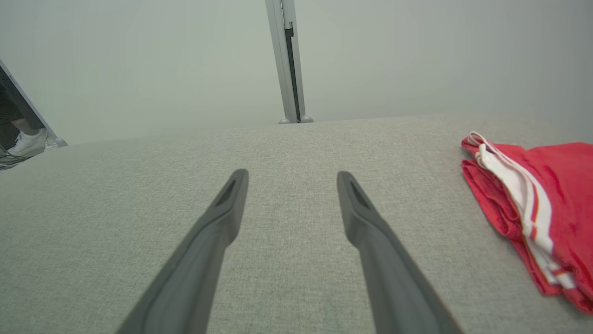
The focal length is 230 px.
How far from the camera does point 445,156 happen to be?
0.876 feet

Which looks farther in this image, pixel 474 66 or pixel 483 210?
pixel 474 66

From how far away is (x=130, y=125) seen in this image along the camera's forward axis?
794mm

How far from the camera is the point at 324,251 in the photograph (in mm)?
184

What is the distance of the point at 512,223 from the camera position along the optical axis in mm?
168

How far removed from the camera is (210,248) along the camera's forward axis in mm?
69

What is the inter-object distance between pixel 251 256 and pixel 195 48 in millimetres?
630

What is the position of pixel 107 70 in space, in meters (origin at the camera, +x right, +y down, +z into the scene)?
(-0.582, -0.295, 0.683)

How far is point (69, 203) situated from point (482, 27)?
871 mm

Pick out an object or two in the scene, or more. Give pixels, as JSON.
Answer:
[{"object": "folded garment", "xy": [546, 194]}]

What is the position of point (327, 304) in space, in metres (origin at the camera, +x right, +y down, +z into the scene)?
(0.023, 0.097, 0.154)

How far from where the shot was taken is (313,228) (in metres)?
0.20

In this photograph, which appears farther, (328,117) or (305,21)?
(328,117)

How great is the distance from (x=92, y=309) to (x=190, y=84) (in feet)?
2.09

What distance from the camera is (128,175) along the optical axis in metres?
0.32

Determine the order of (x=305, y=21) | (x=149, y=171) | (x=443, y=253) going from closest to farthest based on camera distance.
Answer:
(x=443, y=253) < (x=149, y=171) < (x=305, y=21)

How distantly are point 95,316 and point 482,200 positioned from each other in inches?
13.48

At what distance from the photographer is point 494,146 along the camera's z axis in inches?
9.59
